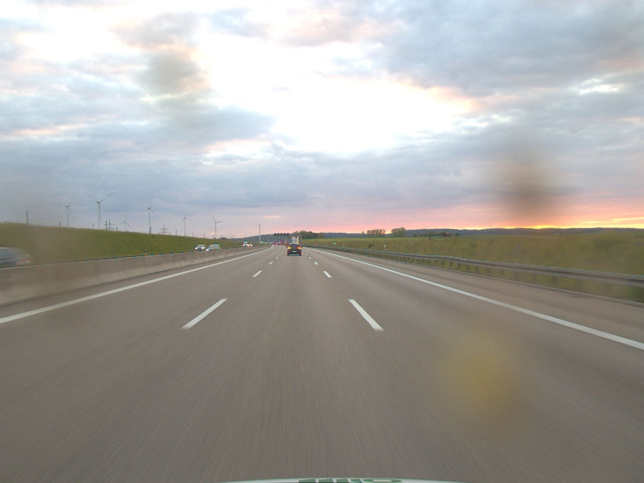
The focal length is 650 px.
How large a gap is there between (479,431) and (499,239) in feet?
127

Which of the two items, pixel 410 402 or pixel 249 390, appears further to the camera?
pixel 249 390

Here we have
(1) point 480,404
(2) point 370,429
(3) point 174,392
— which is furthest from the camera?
(3) point 174,392

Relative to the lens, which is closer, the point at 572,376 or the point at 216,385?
the point at 216,385

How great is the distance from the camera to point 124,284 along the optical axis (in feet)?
77.4

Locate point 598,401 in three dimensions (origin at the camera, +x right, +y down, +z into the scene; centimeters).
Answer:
(276, 152, 652)

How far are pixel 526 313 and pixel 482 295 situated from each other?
17.2 ft

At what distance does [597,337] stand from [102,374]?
315 inches

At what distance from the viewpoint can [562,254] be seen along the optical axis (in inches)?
1167

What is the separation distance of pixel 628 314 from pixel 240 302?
30.8 feet

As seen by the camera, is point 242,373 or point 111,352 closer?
point 242,373

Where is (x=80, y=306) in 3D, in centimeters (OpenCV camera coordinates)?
(-586, 150, 1573)

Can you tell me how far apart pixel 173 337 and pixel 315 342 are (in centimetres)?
239

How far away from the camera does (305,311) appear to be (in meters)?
14.9

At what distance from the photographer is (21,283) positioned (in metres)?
16.1

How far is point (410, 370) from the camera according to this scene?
806cm

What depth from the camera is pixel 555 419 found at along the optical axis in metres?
5.88

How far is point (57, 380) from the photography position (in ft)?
23.9

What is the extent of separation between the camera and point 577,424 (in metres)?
5.67

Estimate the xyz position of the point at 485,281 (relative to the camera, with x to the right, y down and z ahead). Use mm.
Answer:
(6786, 1587, 27001)

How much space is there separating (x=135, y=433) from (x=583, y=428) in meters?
3.79

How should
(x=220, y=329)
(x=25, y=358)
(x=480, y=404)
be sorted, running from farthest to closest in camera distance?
(x=220, y=329)
(x=25, y=358)
(x=480, y=404)

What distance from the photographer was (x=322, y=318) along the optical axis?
1372 cm
